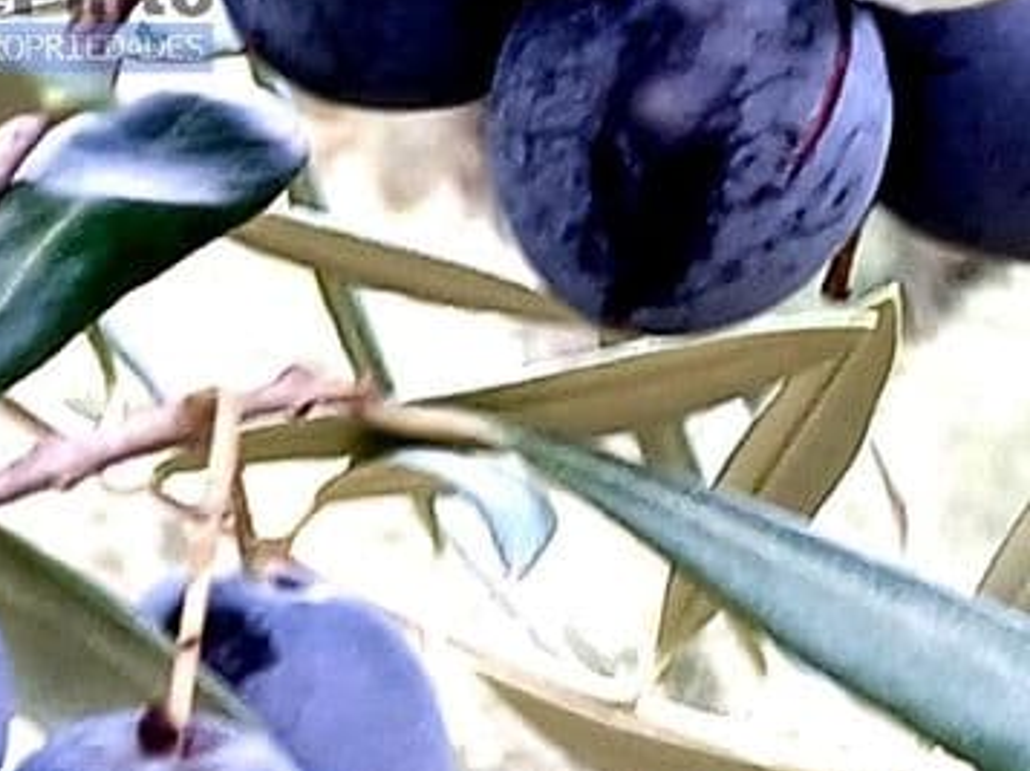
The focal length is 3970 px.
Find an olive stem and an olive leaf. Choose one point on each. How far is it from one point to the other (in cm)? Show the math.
Olive stem: pixel (203, 567), depth ≈ 18.6 cm
Olive leaf: pixel (82, 249), depth ≈ 19.5 cm
Gap across the image ≈ 1.5 cm
Depth gap = 19.5 − 18.6 = 0.9 cm
Distance = √(gap across the image² + depth gap²) = √(1.5² + 0.9²) = 1.7 cm
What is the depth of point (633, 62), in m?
0.182
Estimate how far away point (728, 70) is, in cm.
18.3
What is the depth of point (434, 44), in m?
0.191
